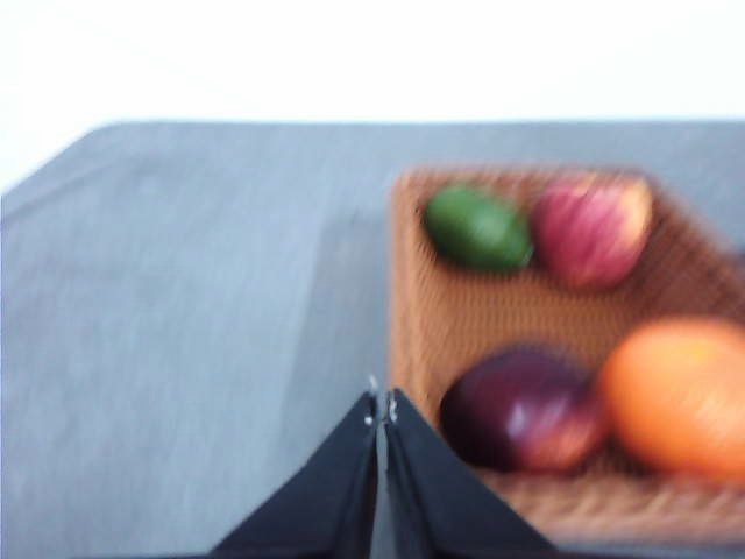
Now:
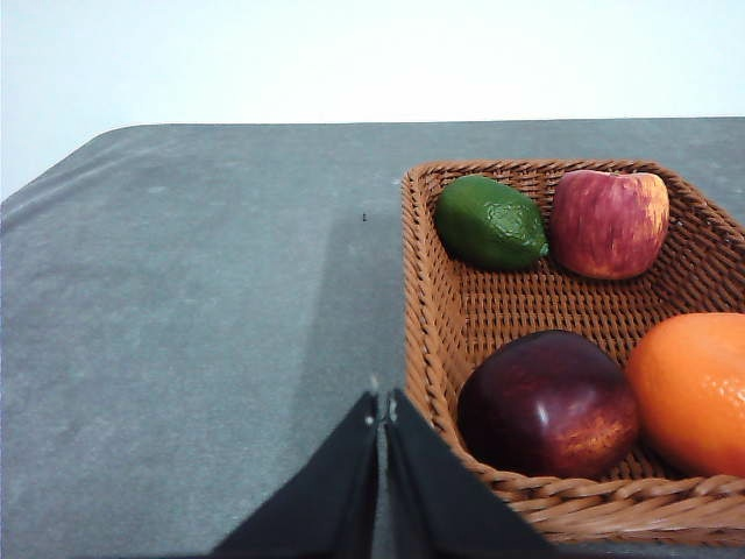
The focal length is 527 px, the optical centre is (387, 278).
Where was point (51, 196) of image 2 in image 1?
[45, 192]
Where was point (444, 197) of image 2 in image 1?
[431, 204]
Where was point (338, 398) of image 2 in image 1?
[327, 399]
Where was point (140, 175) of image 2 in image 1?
[133, 172]
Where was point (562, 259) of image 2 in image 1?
[545, 266]
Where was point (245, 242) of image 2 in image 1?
[237, 243]
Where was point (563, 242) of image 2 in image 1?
[546, 251]
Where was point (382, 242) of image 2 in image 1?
[372, 245]
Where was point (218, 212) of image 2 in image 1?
[211, 211]
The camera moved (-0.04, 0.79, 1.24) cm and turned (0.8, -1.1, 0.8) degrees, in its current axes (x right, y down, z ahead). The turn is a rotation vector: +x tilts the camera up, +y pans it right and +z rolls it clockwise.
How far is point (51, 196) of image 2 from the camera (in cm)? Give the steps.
Match in image 1: (45, 192)
Lens distortion: small
Corrected for the turn = (45, 192) rotated by (-0.8, 1.1, -0.8) degrees = (59, 205)
Parallax in y = 205 - 196 = 9 px, too small to triangulate
Depth: about 51.6 cm
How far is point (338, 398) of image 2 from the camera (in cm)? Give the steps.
Match in image 1: (327, 399)
Lens distortion: small
Corrected for the turn = (327, 399) rotated by (-0.8, 1.1, -0.8) degrees = (339, 407)
Parallax in y = 407 - 398 = 9 px, too small to triangulate
Depth: about 28.6 cm
